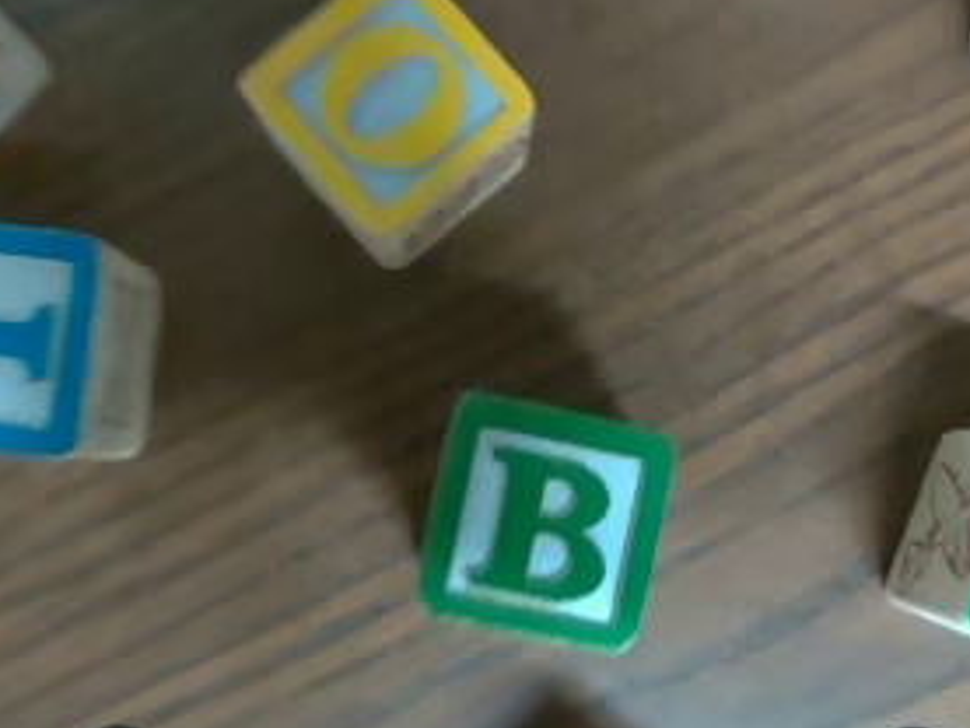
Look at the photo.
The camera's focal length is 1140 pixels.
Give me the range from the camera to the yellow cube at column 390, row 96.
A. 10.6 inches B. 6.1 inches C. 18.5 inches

B

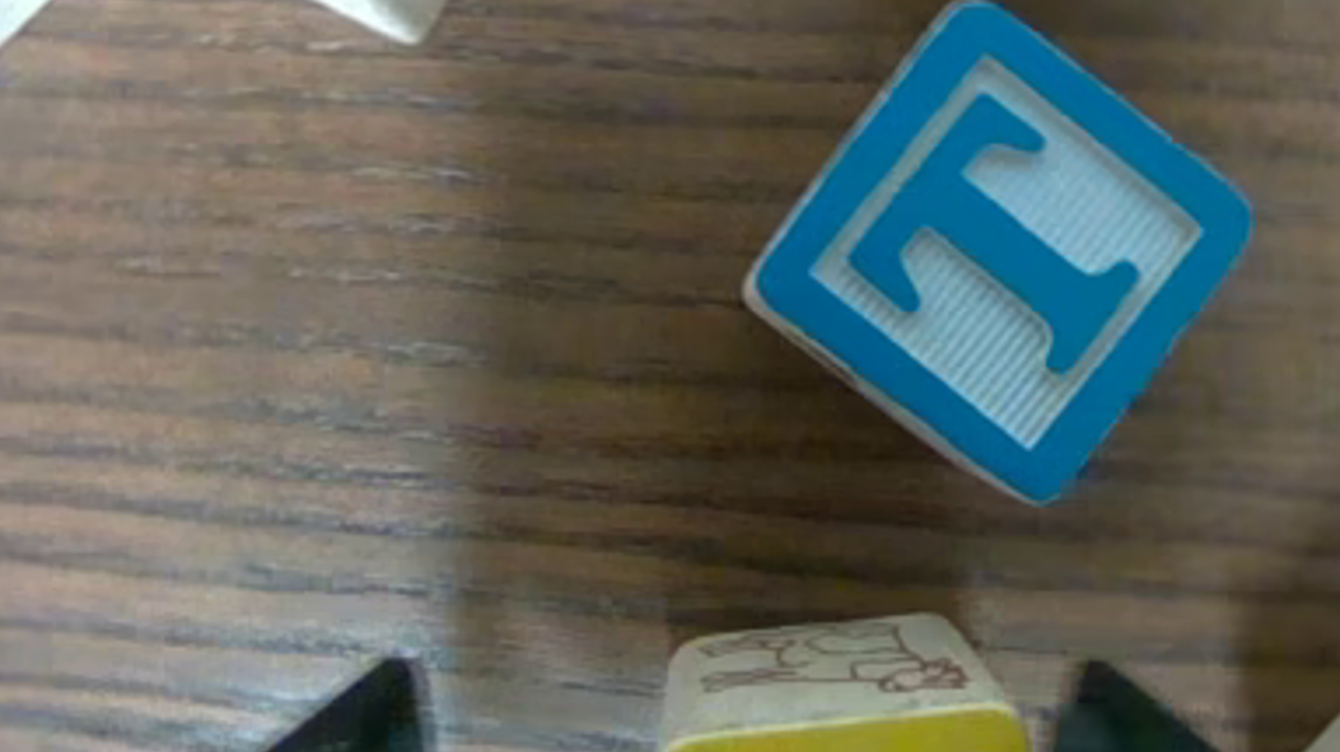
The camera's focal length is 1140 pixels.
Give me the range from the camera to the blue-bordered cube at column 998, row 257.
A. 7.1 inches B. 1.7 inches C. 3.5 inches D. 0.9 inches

C

